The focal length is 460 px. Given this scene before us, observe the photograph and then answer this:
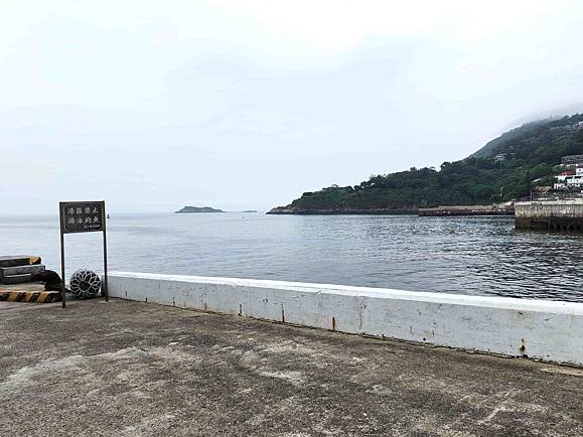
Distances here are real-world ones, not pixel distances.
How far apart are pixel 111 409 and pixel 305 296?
2.94 metres

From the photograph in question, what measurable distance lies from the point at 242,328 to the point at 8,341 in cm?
291

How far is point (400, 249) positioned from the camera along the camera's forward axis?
4342cm

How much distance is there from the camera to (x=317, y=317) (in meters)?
5.88

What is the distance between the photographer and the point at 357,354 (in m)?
4.76

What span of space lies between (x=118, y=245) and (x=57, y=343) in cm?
5827

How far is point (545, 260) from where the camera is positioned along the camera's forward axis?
3158 centimetres

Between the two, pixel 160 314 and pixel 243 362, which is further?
pixel 160 314

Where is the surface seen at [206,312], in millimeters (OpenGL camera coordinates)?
(-1299, -1448, -7104)

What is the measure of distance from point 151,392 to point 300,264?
31195mm

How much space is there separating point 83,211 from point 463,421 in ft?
23.3

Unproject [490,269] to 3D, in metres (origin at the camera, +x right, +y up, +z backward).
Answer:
(12.14, -3.11, -28.33)

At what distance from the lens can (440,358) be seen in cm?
456

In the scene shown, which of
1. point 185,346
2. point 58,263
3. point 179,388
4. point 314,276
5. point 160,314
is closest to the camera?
point 179,388

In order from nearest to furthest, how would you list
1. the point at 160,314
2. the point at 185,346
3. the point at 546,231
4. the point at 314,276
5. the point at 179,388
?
the point at 179,388 → the point at 185,346 → the point at 160,314 → the point at 314,276 → the point at 546,231

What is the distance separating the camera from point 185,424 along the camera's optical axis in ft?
10.8

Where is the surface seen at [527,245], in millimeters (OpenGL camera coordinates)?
(21668, -2467, -42813)

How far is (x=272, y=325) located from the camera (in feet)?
20.0

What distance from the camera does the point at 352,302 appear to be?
5591mm

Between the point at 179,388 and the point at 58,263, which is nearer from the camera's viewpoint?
the point at 179,388

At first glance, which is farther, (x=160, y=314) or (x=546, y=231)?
(x=546, y=231)

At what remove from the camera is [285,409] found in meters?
3.50

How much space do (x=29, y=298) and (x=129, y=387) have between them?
5.99 meters
